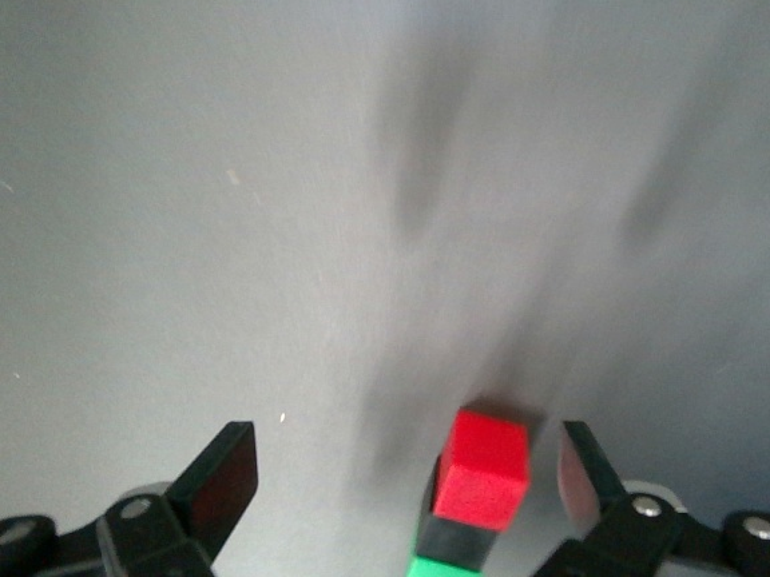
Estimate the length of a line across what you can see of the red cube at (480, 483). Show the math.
Real span ≈ 4.7 cm
Edge pixels: (470, 523), (498, 420)
Apparent span = sqrt((498 - 470)^2 + (523 - 420)^2) = 107 px
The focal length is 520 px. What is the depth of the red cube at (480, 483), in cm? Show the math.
Depth = focal length * real span / apparent span = 520 * 4.7 / 107 = 22.8 cm
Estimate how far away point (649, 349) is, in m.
0.237
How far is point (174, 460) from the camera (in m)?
0.294
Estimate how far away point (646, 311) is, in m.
0.229
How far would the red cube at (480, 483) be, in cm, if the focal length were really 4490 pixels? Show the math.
Depth = focal length * real span / apparent span = 4490 * 4.7 / 107 = 197.2 cm
